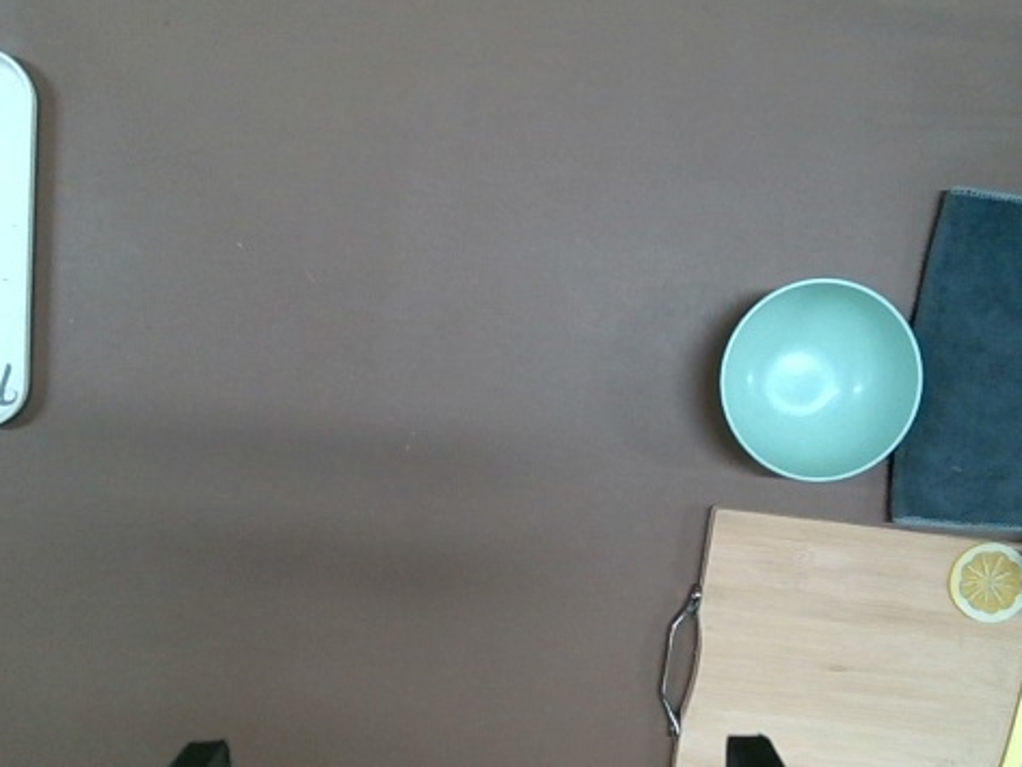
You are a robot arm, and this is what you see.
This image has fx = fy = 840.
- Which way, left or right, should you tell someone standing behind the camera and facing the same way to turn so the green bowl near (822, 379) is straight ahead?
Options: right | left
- right
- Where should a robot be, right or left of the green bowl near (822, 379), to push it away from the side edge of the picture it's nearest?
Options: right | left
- right
